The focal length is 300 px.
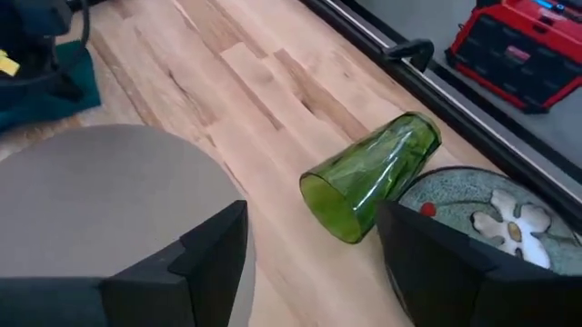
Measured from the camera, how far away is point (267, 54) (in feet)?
1.532

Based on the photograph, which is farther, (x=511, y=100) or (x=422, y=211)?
(x=511, y=100)

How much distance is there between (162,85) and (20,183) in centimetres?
21.5

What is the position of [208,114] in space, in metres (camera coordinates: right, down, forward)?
(-0.113, -0.069, 0.413)

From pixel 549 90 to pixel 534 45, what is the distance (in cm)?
21.7

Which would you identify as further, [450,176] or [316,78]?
[316,78]

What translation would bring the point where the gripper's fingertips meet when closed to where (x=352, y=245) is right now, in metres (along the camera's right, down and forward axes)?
(0.061, 0.075, 0.227)

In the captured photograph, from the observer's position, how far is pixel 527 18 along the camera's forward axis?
117.2 cm

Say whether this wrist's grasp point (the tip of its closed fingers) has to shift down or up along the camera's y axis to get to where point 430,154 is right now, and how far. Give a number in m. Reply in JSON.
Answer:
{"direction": "up", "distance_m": 0.029}

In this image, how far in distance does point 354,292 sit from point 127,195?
28.6 centimetres

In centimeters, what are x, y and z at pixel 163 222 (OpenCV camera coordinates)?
(-14.7, 6.8, 34.4)

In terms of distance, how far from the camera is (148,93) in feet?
1.409

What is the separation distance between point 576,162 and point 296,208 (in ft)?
5.255

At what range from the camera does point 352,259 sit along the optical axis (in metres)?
0.329

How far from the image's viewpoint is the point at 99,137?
1.293 ft

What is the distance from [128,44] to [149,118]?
16.1 cm

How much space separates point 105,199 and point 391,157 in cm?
33.6

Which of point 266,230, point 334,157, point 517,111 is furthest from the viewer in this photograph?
point 517,111

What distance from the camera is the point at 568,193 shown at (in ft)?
1.141

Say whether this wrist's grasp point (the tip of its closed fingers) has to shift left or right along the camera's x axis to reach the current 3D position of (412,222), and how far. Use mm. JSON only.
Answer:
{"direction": "right", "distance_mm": 25}

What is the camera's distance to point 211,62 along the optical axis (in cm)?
45.9

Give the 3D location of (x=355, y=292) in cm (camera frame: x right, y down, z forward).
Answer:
(7.0, 13.8, 31.4)

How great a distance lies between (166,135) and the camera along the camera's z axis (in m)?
0.397

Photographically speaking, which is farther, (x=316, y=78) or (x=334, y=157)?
(x=316, y=78)

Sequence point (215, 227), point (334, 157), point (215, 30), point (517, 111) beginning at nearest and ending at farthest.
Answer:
1. point (215, 227)
2. point (334, 157)
3. point (215, 30)
4. point (517, 111)

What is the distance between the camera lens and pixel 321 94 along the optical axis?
434 millimetres

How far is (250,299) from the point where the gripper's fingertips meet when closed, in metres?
0.240
